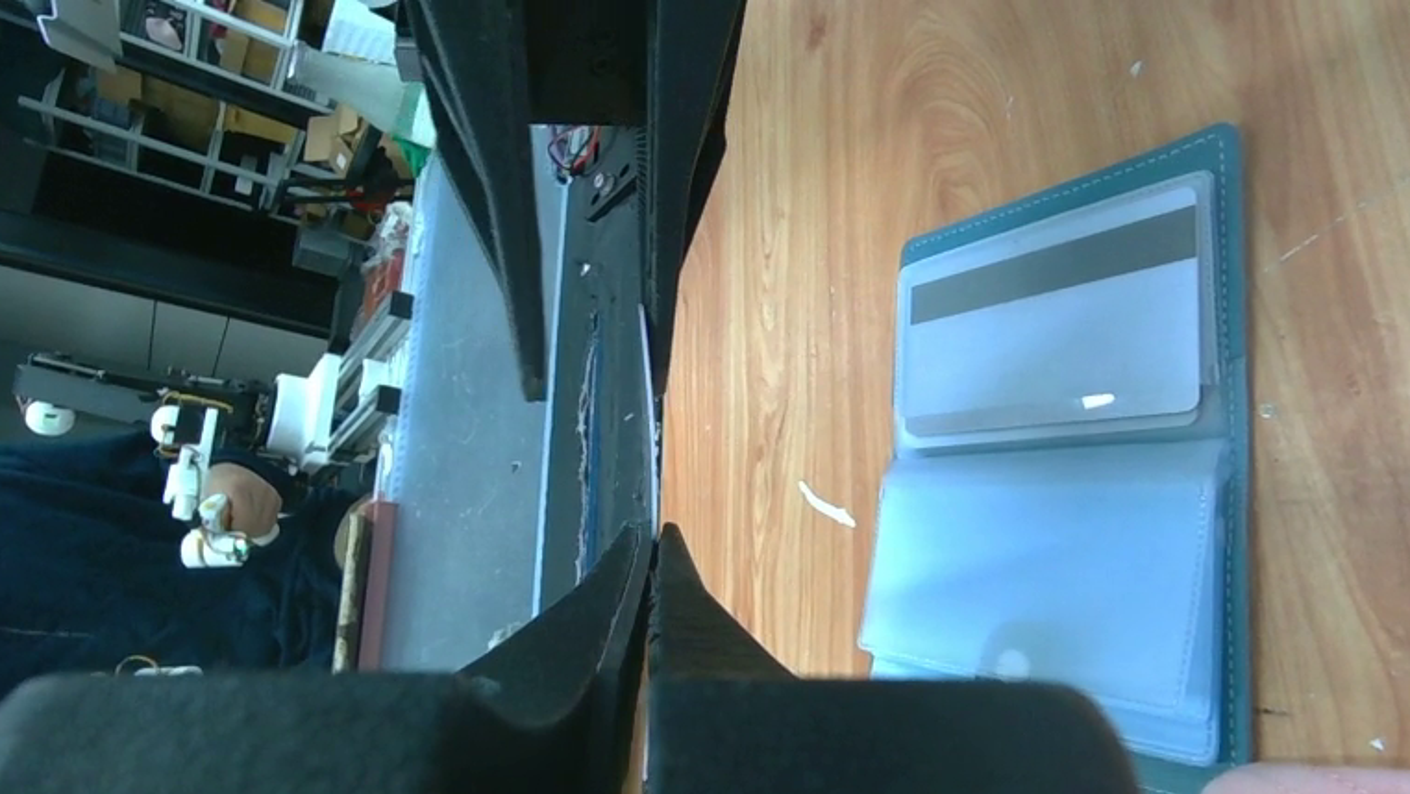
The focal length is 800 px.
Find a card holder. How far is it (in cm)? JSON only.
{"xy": [1068, 480], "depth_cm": 20.0}
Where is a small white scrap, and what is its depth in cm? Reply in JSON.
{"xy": [824, 508], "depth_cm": 28.7}
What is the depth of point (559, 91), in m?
0.19
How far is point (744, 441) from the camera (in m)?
0.33
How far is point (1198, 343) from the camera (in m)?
0.18
